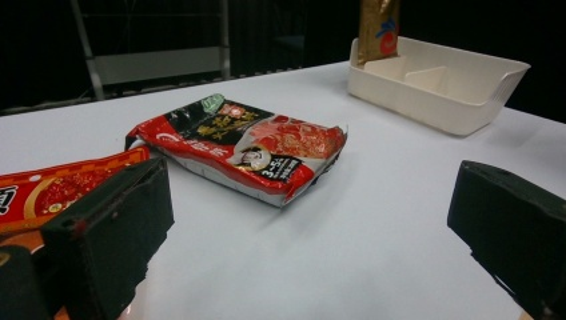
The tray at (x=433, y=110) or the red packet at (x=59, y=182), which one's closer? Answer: red packet
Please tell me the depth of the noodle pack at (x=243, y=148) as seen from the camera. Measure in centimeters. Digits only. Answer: 27.4
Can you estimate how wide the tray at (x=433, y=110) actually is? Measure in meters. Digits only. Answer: 0.234
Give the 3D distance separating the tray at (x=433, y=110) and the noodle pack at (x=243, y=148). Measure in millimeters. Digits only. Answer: 287
